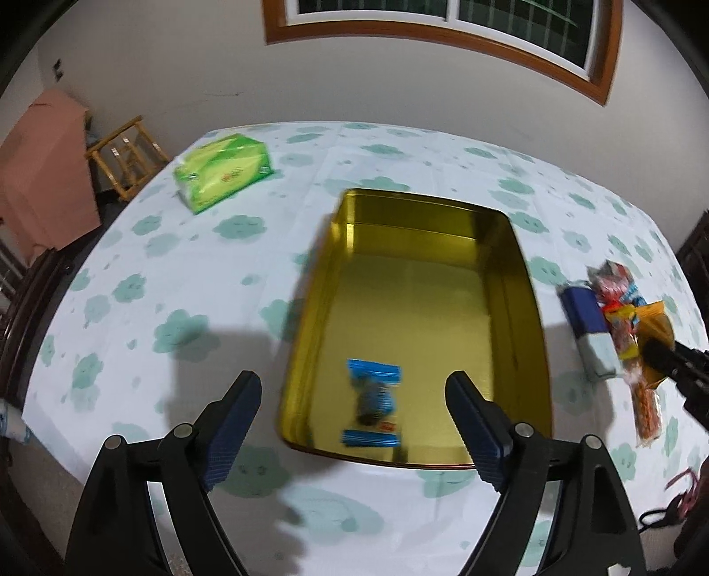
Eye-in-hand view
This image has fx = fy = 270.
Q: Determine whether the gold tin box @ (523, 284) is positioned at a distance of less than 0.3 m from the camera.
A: Yes
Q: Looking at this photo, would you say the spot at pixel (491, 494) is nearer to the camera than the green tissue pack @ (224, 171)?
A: Yes
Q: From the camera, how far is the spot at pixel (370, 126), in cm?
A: The camera is 48.6 cm from the spot at pixel (370, 126).
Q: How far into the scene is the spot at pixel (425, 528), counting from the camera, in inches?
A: 5.4 in from the camera.
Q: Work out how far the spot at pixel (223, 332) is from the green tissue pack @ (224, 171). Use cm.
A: Straight line: 23.3 cm.
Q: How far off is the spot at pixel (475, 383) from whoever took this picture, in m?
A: Approximately 0.200 m.
